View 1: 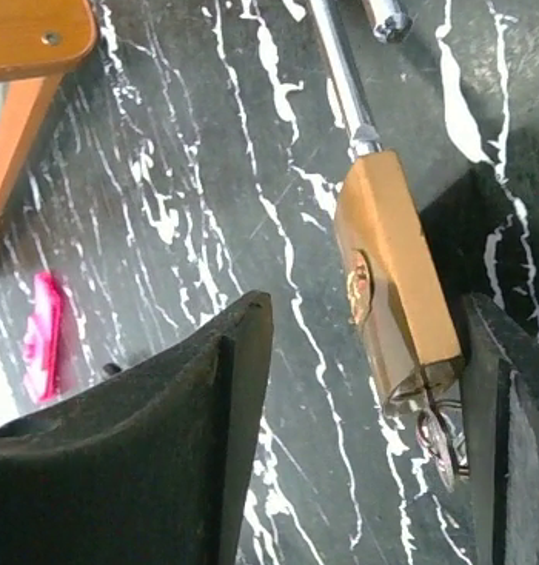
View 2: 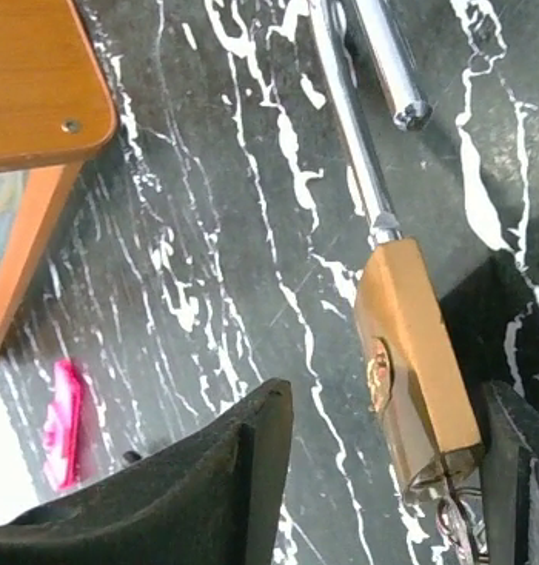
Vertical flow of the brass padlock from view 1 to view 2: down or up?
down

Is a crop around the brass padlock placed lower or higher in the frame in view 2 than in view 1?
lower

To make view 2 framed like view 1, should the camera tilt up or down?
down

